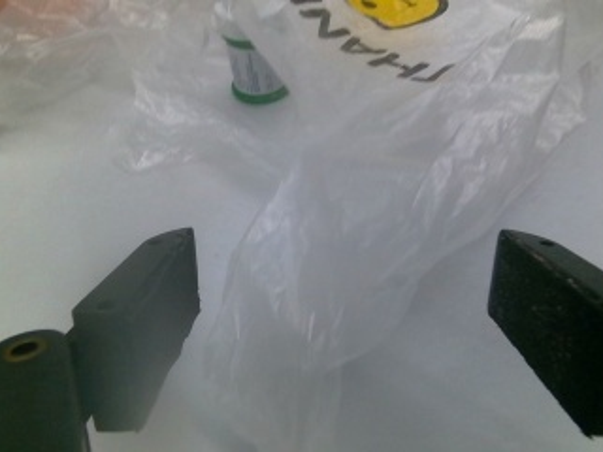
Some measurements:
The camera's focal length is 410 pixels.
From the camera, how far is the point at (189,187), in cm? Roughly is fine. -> About 22 cm
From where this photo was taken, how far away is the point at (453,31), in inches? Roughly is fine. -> About 11 in
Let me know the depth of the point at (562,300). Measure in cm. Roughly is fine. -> About 7 cm
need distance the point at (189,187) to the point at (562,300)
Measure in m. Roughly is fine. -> About 0.18 m
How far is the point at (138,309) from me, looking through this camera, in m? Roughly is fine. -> About 0.07 m
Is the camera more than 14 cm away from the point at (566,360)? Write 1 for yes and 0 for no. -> 0
